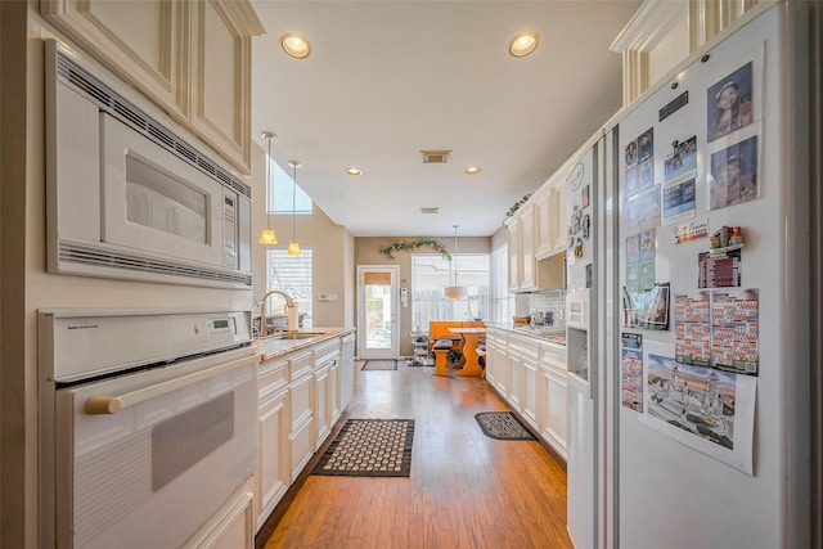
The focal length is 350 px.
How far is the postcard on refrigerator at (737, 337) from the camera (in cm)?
80.3
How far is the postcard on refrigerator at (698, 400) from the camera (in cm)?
89.4
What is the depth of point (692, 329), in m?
0.915
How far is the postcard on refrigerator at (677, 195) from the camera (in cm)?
95.6
